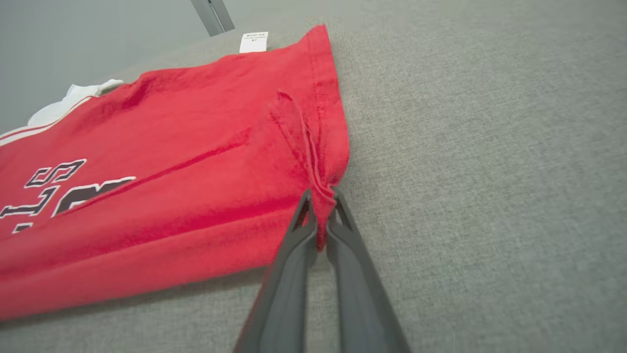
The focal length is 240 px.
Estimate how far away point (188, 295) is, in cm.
12.0
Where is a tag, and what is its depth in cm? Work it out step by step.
Pixel: (253, 39)
Edges: (240, 43), (266, 41)
Span in the image = sqrt((266 - 240)^2 + (43 - 41)^2) = 26 px
Real span: about 2.6 cm
Depth = focal length * real span / span in the image = 240 * 2.6 / 26 = 24.0 cm
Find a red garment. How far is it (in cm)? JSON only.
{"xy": [170, 172], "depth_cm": 15.8}
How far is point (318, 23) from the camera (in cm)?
26.7
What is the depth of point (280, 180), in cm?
12.7
